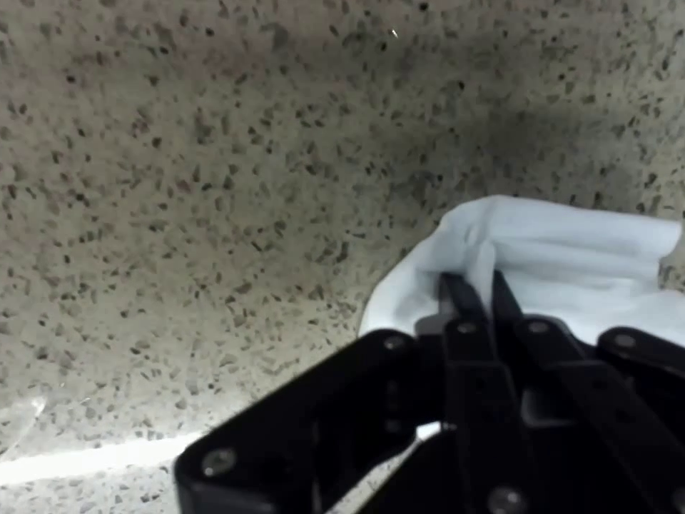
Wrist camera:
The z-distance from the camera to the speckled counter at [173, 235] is 16.3 centimeters.
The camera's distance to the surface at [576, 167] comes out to 17.3 centimeters.
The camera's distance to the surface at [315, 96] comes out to 16.2 centimeters.
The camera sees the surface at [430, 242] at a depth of 16.3 centimeters.
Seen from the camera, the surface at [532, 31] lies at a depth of 16.5 centimeters.
